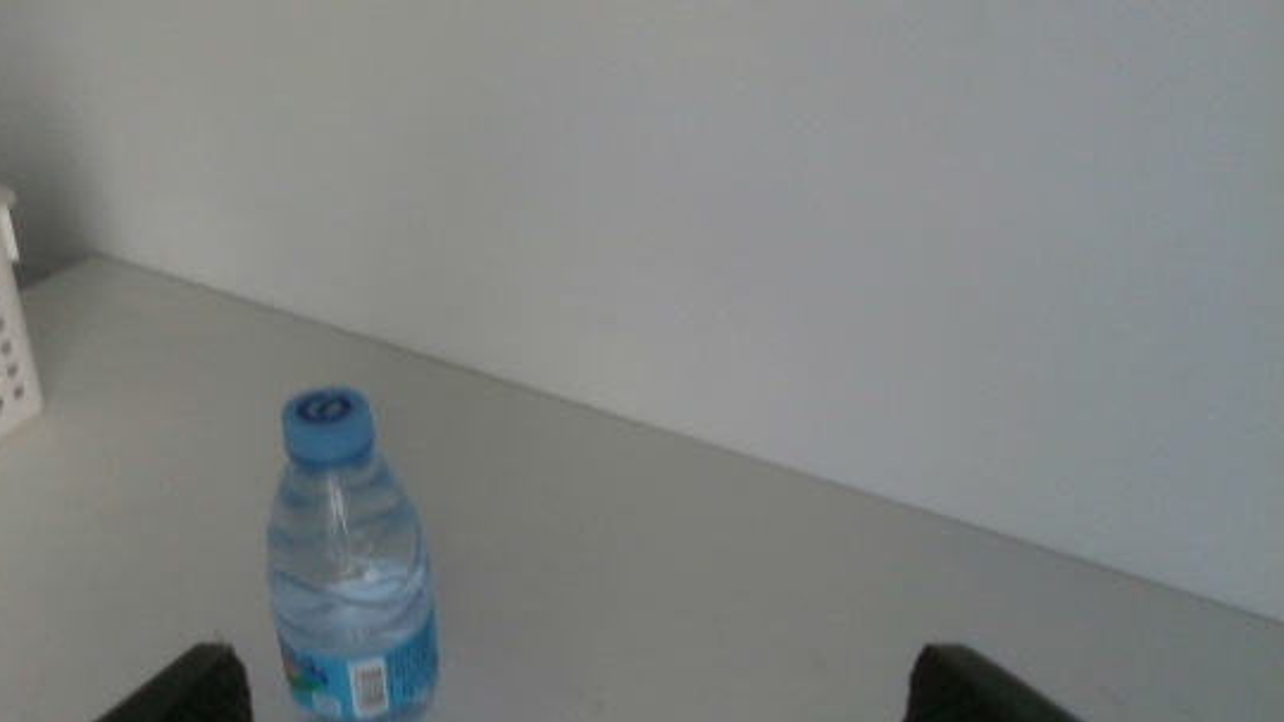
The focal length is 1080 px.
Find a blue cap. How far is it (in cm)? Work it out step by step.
Position in the image: (327, 418)
Endpoints: (284, 427), (372, 427)
Apparent size = 372 − 284 = 88 px
Real size ≈ 3.0 cm
Distance from the camera = focal length × real size ÷ apparent size = 1080 × 3.0 ÷ 88 = 36.8 cm
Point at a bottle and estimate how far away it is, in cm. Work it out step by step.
Position in the image: (348, 573)
Endpoints: (270, 563), (425, 552)
Apparent size = √((425 − 270)² + (563 − 552)²) = 155 px
Real size ≈ 5.8 cm
Distance from the camera = focal length × real size ÷ apparent size = 1080 × 5.8 ÷ 155 = 40.4 cm
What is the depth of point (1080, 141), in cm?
44.9
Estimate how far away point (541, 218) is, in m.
0.61
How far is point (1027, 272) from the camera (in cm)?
48.9
